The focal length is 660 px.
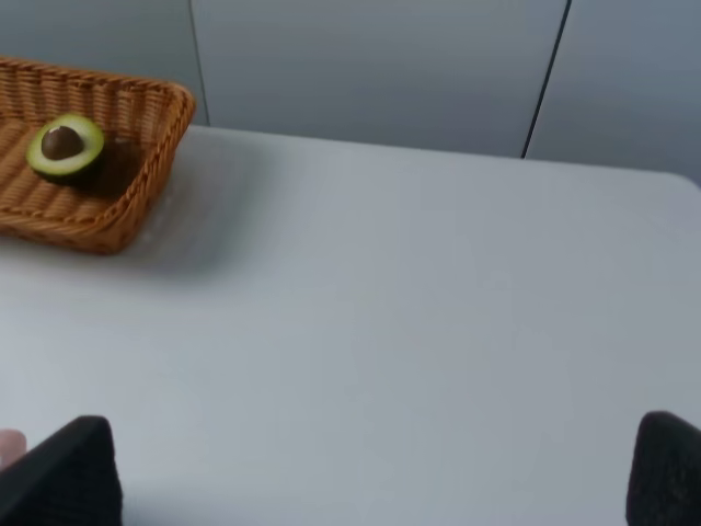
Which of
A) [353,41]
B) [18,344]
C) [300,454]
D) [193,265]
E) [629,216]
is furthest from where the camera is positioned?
[353,41]

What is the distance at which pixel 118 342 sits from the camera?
506 millimetres

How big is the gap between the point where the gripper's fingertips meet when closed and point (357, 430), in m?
0.359

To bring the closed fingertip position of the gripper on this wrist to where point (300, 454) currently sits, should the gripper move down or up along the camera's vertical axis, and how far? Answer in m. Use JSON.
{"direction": "down", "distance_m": 0.098}

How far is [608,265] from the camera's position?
585 millimetres

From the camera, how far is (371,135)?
80.8 centimetres

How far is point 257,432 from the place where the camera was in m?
0.464

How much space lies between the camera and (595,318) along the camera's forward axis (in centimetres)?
54.5

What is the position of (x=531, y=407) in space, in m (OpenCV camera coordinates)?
(0.135, 0.103, 0.488)

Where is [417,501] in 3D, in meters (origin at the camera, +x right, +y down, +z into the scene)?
(0.046, 0.154, 0.438)

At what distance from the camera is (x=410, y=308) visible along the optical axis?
541 millimetres

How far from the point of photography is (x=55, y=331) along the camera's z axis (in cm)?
50.9

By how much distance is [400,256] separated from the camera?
0.578 meters

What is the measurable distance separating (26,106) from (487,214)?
0.458 metres

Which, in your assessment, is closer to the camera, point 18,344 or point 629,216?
point 18,344

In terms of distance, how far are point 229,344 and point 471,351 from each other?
189 millimetres

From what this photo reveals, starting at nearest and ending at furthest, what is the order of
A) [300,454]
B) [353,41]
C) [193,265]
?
[300,454]
[193,265]
[353,41]

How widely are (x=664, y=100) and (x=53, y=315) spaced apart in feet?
2.112

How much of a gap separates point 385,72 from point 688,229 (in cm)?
35.2

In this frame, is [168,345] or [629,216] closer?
[168,345]

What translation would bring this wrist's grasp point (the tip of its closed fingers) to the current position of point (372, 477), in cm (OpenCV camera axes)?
(1.2, 11.1, 32.7)

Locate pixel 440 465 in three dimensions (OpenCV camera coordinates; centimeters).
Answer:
(6.4, 13.6, 45.5)

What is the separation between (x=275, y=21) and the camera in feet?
2.342

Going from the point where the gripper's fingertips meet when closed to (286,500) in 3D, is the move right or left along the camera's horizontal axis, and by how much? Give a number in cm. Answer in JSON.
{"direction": "left", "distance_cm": 4.5}

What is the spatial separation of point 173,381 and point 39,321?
12.1 cm

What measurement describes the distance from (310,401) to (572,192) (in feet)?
1.115
